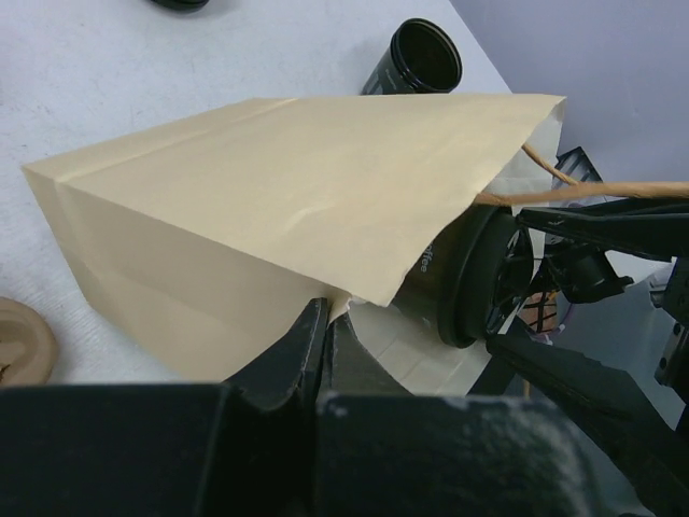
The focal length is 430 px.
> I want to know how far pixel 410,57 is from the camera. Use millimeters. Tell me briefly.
Looking through the camera, pixel 410,57 is about 493 millimetres away.
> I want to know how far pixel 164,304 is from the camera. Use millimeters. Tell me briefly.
Looking through the camera, pixel 164,304 is about 237 millimetres away.
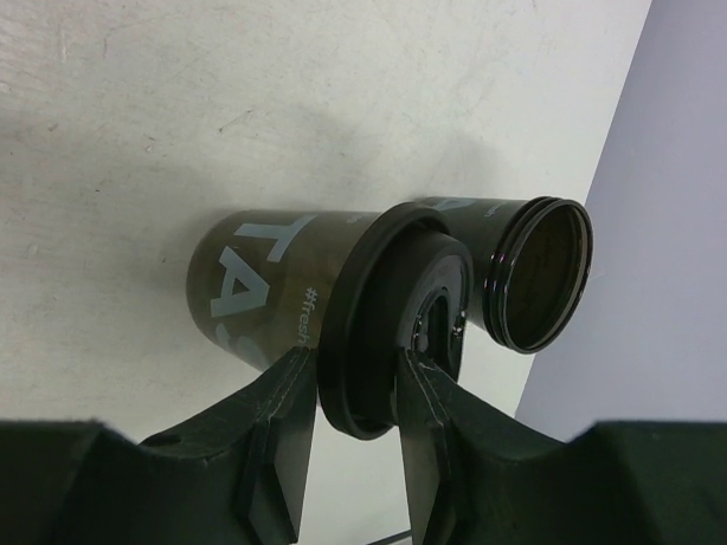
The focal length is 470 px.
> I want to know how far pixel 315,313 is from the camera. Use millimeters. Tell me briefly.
Looking through the camera, pixel 315,313 is about 160 millimetres away.
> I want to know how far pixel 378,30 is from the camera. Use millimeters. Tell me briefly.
Looking through the camera, pixel 378,30 is about 271 millimetres away.
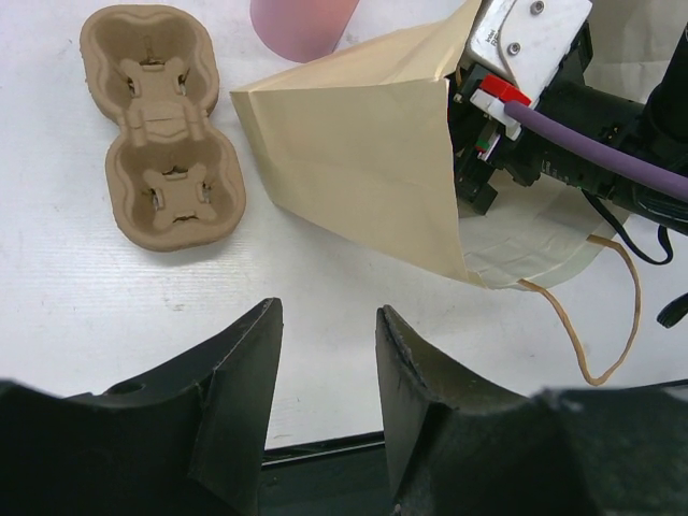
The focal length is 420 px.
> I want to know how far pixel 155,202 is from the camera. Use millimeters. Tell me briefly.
Looking through the camera, pixel 155,202 is about 380 millimetres away.
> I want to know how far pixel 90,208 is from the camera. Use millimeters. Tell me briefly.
Looking through the camera, pixel 90,208 is about 378 millimetres away.
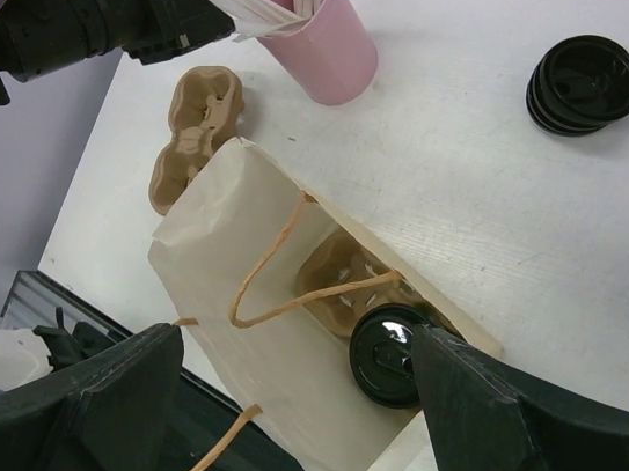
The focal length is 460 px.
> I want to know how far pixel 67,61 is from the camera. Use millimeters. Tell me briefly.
Looking through the camera, pixel 67,61 is about 324 millimetres away.
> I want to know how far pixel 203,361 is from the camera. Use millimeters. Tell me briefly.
Looking through the camera, pixel 203,361 is about 614 millimetres away.
